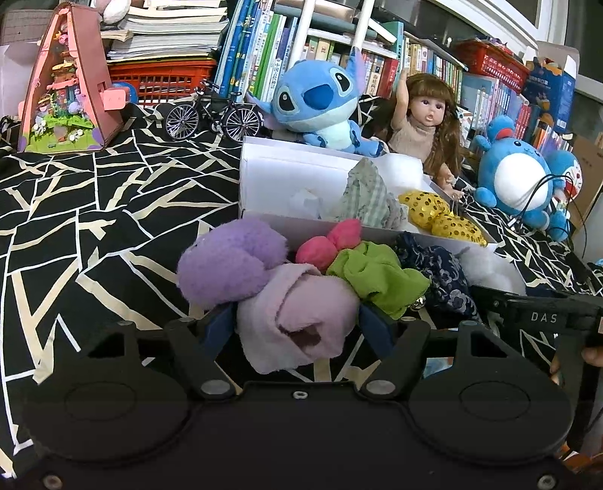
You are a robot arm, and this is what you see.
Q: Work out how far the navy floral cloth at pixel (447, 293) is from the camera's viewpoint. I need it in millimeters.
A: 193 millimeters
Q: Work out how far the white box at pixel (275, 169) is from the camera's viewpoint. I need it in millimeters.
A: 373 millimeters
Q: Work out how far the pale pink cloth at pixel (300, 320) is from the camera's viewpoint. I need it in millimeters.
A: 128 millimeters
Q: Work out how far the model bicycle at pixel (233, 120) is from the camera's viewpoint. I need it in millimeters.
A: 456 millimeters
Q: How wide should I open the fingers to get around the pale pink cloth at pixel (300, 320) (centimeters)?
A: 6.6 centimeters
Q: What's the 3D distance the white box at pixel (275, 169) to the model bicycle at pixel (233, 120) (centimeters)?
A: 16.4 centimeters
